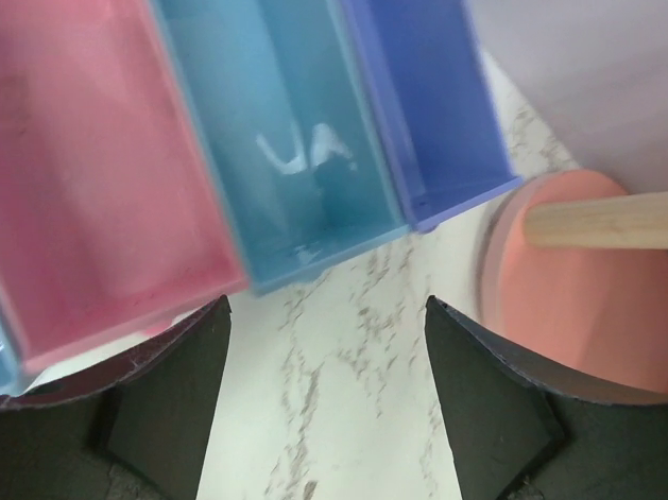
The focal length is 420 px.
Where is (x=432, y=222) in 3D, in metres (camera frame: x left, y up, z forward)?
(-0.045, 0.013, 0.190)

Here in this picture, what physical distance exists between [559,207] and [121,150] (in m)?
0.253

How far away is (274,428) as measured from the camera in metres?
0.237

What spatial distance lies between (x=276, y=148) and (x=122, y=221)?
9.0 centimetres

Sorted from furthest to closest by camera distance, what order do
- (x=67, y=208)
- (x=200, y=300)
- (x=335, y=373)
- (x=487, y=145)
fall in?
(x=335, y=373), (x=487, y=145), (x=67, y=208), (x=200, y=300)

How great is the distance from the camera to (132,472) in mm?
76

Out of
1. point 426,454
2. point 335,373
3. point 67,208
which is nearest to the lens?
point 67,208

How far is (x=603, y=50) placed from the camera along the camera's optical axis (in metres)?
0.260

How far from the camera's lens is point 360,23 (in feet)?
0.851

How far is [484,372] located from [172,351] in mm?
71

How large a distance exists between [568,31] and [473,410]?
0.267 metres

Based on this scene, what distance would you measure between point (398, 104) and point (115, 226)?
0.606 ft

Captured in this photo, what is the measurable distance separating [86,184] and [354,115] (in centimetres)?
13.1

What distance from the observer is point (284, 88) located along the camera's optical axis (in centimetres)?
23.7

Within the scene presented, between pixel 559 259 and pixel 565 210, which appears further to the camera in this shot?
pixel 559 259

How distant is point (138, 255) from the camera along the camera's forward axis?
204mm

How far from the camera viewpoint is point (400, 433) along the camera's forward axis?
0.275 metres

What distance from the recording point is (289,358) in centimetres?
24.0

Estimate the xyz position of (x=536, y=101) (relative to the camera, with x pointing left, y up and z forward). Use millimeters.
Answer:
(-156, 114, 318)

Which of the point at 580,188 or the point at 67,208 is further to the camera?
the point at 580,188

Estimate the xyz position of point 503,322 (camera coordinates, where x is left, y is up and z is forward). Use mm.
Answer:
(-112, -48, 274)

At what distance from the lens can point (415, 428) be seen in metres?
0.280

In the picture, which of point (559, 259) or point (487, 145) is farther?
point (559, 259)
